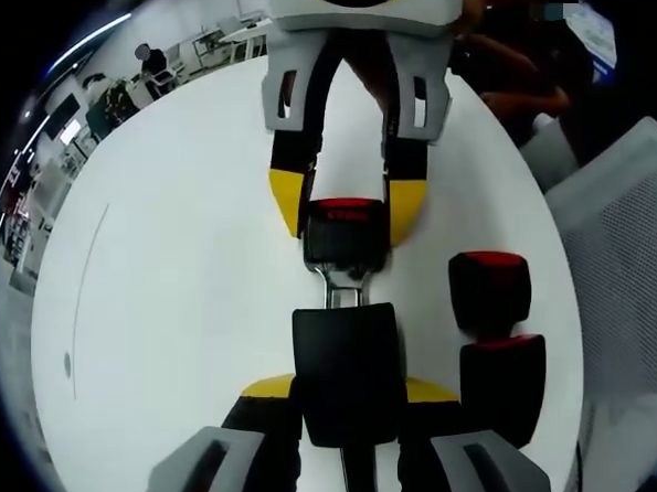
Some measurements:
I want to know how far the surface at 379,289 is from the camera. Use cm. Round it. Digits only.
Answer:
14
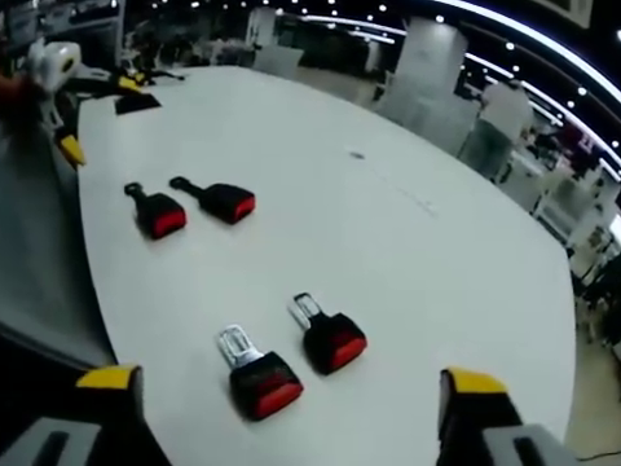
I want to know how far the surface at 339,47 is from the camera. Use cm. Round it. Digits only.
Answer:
437
